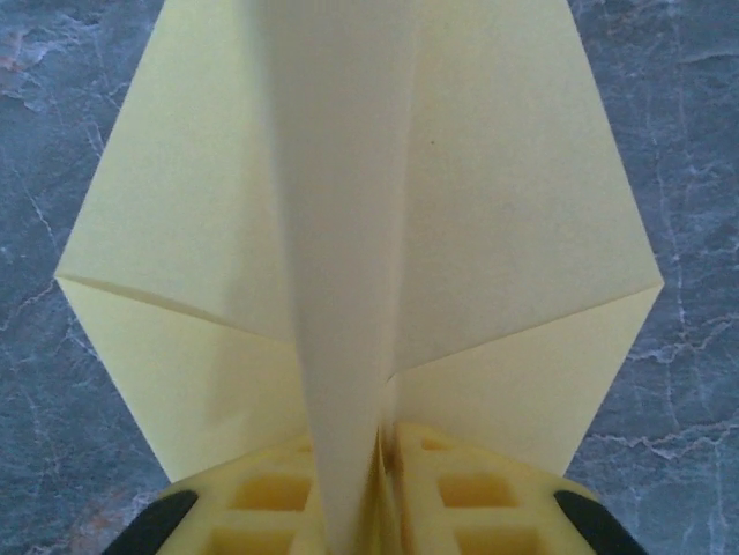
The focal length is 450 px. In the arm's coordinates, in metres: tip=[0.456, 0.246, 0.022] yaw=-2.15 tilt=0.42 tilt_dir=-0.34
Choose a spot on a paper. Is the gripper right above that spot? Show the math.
Paper: pixel (532, 282)
Spot straight below the gripper: (376, 442)
Error right in the image: about 0.032 m
Error up in the image: about 0.034 m
Image right, in the arm's axes = (cos(yaw), sin(yaw)) = (cos(-2.15), sin(-2.15)) = (-0.547, -0.837)
Image up, in the arm's axes = (-sin(yaw), cos(yaw)) = (0.837, -0.547)
Move = error right * image right + error up * image up = 0.032 * (-0.547, -0.837) + 0.034 * (0.837, -0.547) = (0.011, -0.045) m
Goal = tip + move = (0.456, 0.246) + (0.011, -0.045) = (0.467, 0.201) m
Distance to move = sqrt(0.011^2 + (-0.045)^2) = 0.046 m
Lined up (within 0.02 m)? 0.046 >= 0.02, so no
